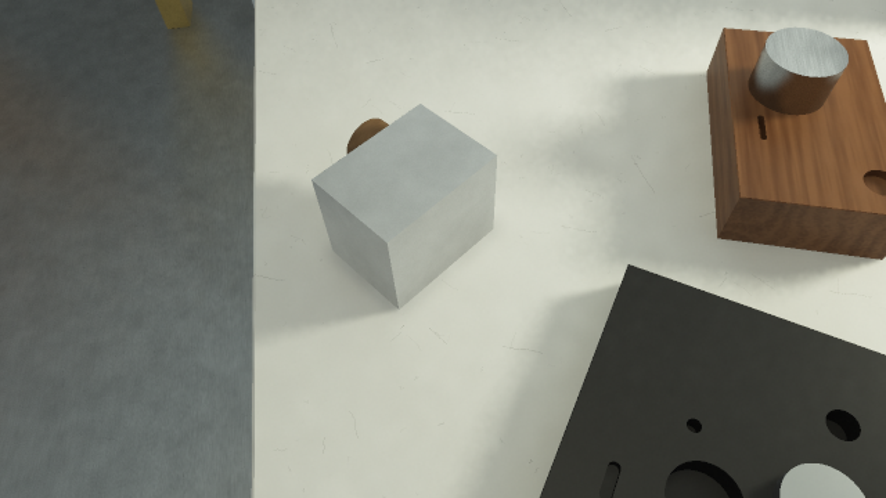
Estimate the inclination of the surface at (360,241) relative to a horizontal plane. approximately 90 deg
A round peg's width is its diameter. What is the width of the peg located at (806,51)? approximately 5.0 centimeters
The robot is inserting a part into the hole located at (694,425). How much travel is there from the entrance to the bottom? approximately 1.0 centimeters
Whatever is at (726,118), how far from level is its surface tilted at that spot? approximately 88 deg
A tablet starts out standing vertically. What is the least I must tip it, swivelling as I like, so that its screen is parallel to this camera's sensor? approximately 55 deg
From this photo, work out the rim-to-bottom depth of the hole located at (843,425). approximately 1.5 centimeters
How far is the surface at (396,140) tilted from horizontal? approximately 0 deg
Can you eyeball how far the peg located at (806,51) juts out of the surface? approximately 3.2 centimeters
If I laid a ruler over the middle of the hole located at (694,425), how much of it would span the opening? approximately 0.8 centimeters
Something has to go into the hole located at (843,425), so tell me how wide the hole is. approximately 1.7 centimeters
